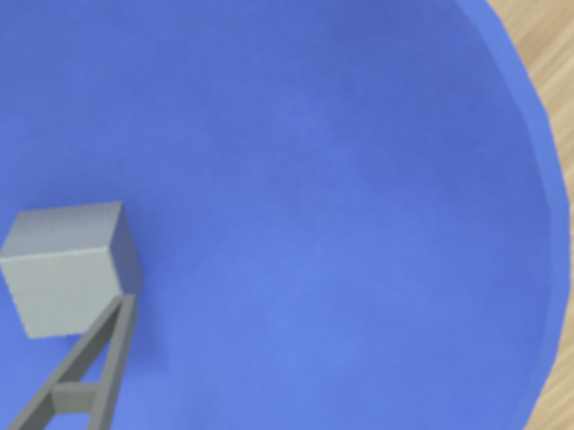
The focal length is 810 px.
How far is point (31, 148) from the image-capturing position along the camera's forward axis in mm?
168

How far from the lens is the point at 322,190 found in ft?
0.551

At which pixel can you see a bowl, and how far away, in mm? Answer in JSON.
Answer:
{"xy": [77, 43], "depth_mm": 154}

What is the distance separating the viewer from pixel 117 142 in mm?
167

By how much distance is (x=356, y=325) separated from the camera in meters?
0.175

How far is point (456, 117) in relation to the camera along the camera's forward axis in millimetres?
128

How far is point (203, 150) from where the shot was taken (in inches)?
6.62

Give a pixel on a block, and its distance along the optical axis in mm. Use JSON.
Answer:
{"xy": [69, 266], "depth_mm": 165}

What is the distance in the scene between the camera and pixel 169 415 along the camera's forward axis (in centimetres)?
19.8

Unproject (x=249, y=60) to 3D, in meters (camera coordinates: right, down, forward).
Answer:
(-0.007, -0.030, 0.154)

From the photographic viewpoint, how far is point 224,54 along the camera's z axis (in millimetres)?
154
